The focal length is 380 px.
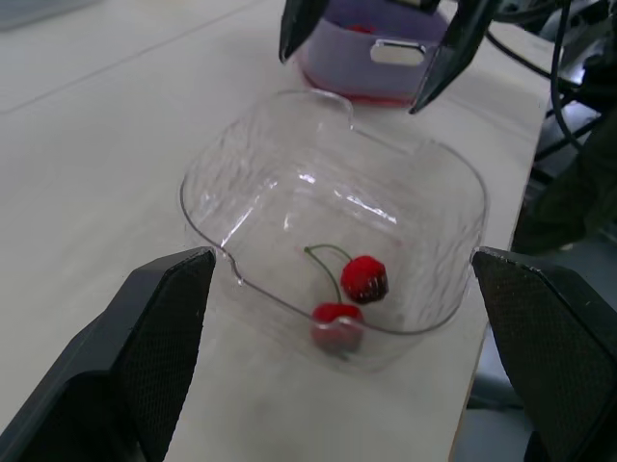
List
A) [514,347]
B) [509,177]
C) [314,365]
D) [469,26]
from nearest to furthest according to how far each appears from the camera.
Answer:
1. [514,347]
2. [469,26]
3. [314,365]
4. [509,177]

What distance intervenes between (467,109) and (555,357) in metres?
0.416

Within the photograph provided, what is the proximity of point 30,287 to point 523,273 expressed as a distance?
23.8 cm

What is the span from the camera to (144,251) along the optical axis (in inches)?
9.20

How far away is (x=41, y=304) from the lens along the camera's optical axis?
203 mm

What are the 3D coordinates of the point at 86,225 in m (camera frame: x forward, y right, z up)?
(0.239, -0.142, 0.004)

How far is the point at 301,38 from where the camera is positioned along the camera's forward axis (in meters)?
0.195

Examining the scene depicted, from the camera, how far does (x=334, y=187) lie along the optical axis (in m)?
0.308

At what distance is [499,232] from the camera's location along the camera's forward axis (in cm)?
30.9

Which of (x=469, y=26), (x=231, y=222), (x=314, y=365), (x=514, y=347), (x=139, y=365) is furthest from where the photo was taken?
(x=231, y=222)

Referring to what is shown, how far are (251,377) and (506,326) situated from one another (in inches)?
5.79

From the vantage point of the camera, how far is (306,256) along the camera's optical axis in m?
0.259

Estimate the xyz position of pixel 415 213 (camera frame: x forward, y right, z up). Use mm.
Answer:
(306, 86, 15)

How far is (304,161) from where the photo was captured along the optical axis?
319 millimetres

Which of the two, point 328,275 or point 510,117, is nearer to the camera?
point 328,275

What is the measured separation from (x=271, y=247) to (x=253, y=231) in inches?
0.73

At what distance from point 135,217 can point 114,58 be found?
0.209 metres

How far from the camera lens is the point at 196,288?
8.7 centimetres

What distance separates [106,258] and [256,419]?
13.0 centimetres

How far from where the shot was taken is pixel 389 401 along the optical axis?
0.206 meters

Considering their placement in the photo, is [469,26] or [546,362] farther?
[469,26]

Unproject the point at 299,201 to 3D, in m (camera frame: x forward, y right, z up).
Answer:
(0.291, -0.008, 0.023)
